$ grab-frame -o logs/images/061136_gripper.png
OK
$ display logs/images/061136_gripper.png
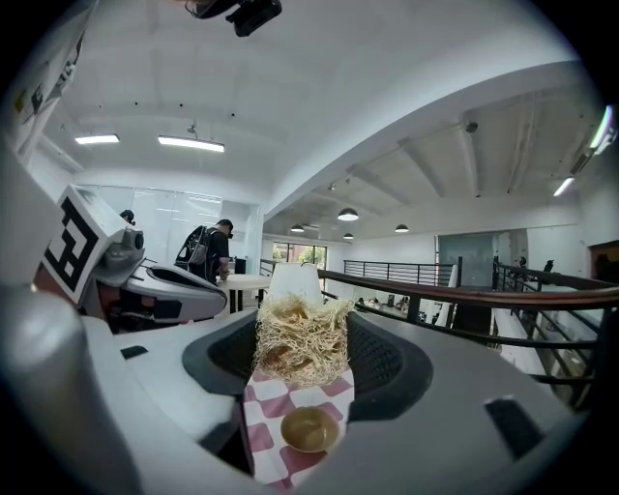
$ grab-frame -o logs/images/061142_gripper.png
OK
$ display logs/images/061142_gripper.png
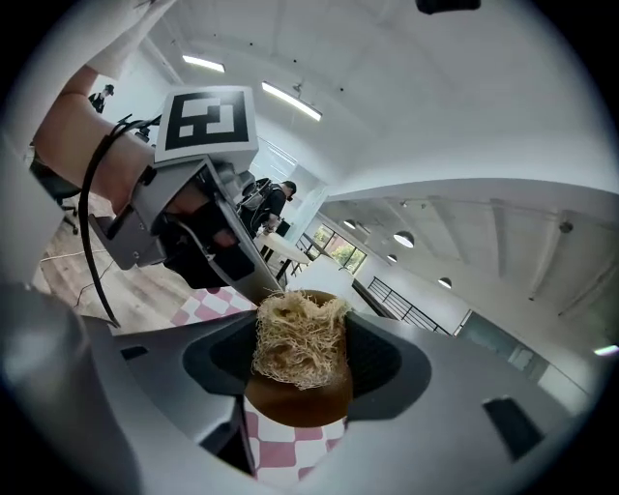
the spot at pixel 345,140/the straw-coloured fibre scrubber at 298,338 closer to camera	the straw-coloured fibre scrubber at 298,338
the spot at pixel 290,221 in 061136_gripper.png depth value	6.1 meters
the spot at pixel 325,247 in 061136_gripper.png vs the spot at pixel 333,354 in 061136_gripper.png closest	the spot at pixel 333,354 in 061136_gripper.png
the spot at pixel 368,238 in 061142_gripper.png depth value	6.1 meters
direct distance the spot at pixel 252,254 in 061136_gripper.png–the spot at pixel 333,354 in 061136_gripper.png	3.7 meters
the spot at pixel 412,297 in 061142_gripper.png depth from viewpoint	5.0 meters
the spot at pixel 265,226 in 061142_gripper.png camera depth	1.7 meters
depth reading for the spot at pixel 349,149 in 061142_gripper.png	3.1 meters
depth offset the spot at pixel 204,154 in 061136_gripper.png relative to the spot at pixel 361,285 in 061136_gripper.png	1.5 meters
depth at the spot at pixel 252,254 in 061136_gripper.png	3.5 meters
